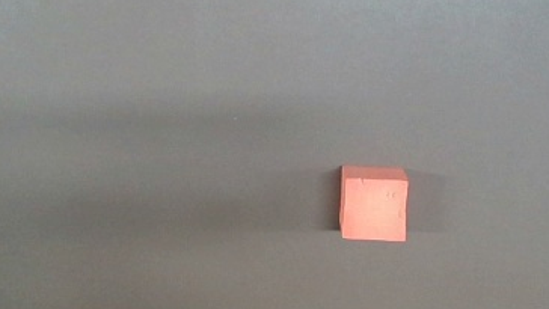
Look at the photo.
1. Test: the orange block width greater than 9 cm?
No.
